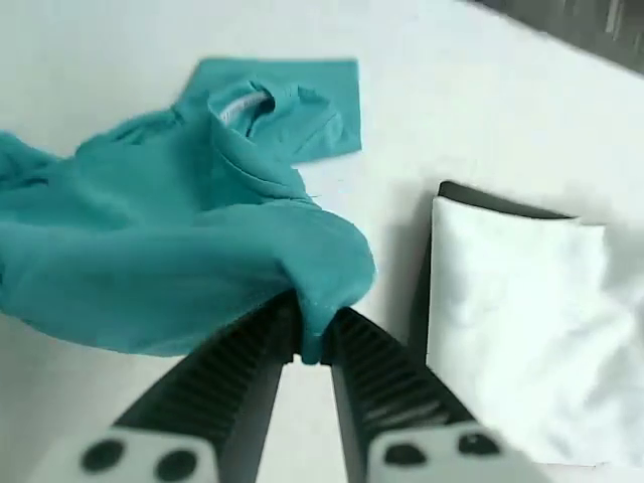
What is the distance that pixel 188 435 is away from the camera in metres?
0.079

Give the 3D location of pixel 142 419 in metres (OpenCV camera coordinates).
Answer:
(-0.034, 0.032, 0.083)

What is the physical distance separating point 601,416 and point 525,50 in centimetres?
27.5

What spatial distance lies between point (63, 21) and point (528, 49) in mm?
338

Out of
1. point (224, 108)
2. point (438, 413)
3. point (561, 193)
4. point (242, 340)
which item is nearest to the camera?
point (438, 413)

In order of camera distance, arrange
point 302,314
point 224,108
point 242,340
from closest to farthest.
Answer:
1. point 242,340
2. point 302,314
3. point 224,108

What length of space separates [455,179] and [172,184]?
0.644 ft

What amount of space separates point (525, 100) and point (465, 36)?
0.066 m

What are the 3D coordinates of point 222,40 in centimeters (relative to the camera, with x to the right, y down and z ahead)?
(-7.7, -14.2, 32.2)

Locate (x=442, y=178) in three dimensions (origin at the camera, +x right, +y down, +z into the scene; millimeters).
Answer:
(81, -46, 331)

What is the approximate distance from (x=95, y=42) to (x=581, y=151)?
1.181ft

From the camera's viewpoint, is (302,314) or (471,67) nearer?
(302,314)

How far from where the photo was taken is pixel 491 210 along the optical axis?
313mm

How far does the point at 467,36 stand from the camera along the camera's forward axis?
34.6 cm

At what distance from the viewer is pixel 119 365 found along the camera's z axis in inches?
11.36

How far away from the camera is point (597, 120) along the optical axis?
0.352 m

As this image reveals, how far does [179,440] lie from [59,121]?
0.298m

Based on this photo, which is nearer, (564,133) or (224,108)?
(224,108)

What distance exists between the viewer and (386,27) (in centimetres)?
33.9

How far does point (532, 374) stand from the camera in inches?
11.95

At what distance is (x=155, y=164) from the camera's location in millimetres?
255

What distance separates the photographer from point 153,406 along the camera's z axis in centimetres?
8.6

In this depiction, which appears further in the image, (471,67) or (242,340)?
(471,67)
